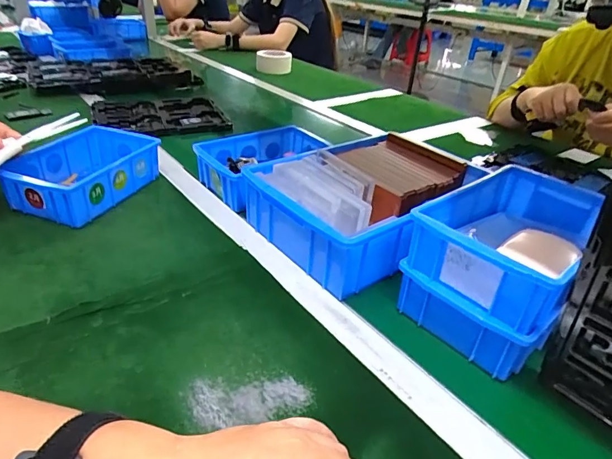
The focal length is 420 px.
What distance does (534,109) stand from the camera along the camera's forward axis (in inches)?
33.56

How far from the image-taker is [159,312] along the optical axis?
426 mm

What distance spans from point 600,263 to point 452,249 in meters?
0.12

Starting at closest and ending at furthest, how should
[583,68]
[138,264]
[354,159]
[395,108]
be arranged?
[138,264], [354,159], [583,68], [395,108]

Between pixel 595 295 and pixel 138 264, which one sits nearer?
pixel 595 295

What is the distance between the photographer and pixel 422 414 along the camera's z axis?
14.05 inches

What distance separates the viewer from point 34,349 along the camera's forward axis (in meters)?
0.37

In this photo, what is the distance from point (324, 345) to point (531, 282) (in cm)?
18.6

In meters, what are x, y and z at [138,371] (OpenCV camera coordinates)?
(-0.146, 0.124, 0.361)

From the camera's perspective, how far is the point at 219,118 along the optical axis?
0.94m

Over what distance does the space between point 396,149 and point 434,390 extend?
0.38m

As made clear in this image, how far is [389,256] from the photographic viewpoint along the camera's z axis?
0.48 meters

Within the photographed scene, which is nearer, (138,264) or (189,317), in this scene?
(189,317)

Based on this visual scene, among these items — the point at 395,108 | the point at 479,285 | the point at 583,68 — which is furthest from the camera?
the point at 395,108

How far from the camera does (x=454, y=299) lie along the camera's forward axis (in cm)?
39.4

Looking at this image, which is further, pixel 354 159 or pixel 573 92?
pixel 573 92

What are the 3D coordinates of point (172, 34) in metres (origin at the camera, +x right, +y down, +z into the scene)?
(-0.575, -0.835, 1.788)

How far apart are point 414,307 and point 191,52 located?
1.54 metres

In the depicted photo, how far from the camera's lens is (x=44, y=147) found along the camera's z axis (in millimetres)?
597

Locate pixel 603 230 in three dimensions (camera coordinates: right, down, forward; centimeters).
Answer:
(17.4, 0.1, 26.2)

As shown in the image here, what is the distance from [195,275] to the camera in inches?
18.81

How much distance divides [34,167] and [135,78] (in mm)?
636

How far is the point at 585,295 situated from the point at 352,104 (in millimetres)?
948
